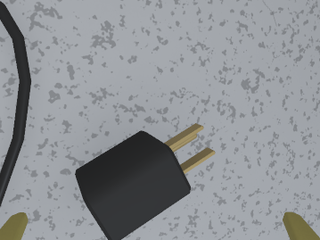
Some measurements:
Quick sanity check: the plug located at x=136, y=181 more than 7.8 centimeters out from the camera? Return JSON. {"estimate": true}
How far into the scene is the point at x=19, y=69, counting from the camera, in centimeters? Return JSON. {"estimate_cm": 12.8}
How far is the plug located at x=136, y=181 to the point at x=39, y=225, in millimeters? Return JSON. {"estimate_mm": 59}
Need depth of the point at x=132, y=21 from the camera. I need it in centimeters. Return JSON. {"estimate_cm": 14.5}
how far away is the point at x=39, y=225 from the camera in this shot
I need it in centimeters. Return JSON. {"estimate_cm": 14.5}
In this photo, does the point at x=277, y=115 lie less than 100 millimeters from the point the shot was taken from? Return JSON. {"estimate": false}
